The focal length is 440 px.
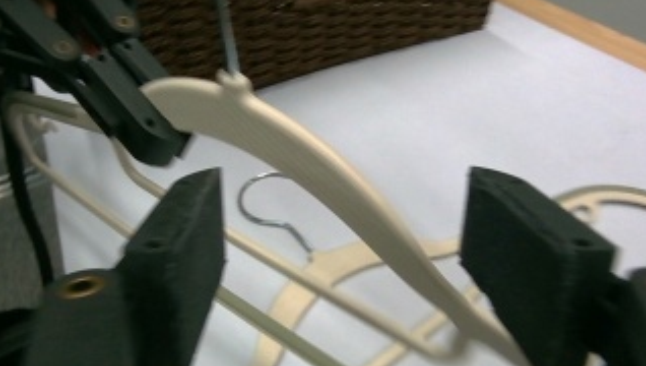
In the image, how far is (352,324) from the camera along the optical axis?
23.2 centimetres

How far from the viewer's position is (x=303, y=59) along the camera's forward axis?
1.270ft

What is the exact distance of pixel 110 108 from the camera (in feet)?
0.484

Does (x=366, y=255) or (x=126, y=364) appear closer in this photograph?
(x=126, y=364)

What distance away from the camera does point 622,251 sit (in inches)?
10.47

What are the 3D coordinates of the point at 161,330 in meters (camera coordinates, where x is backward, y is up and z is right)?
(-0.075, -0.025, -0.028)

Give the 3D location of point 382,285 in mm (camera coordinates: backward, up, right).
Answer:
(-249, -57, 33)

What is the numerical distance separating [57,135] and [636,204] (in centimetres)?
42.4

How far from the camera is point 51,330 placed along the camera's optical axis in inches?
2.42

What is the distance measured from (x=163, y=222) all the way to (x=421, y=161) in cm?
26.1

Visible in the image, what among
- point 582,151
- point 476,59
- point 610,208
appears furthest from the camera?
point 476,59

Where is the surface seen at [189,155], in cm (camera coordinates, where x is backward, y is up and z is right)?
(-32.7, 2.1, -10.0)

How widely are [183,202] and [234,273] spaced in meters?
0.174

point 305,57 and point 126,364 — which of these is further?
point 305,57

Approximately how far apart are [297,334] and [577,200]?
20.0 centimetres

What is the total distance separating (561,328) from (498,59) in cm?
39.4

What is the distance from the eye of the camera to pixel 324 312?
0.237 metres

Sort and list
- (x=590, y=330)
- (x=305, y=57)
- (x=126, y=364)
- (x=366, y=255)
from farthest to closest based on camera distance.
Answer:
(x=305, y=57), (x=366, y=255), (x=590, y=330), (x=126, y=364)

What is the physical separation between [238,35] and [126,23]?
7.46 inches

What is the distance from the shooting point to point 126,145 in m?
0.153

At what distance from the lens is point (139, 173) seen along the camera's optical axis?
0.305 m

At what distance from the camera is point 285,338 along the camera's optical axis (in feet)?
0.727

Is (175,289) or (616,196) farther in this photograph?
(616,196)
